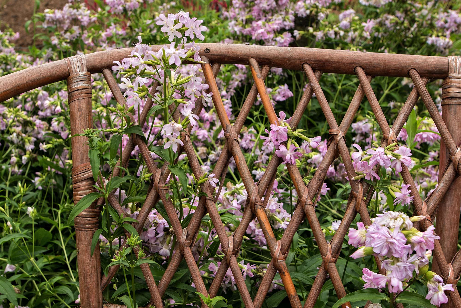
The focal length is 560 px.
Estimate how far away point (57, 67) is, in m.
0.659
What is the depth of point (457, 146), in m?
0.640
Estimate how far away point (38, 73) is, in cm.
65.1
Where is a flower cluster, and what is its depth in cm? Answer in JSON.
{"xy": [167, 74], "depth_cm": 61.0}
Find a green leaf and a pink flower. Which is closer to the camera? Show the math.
Green leaf: at (411, 128), depth ≈ 75.9 cm
Pink flower: at (386, 241), depth ≈ 54.5 cm
Compare the depths: 54.5 < 75.9
Answer: pink flower
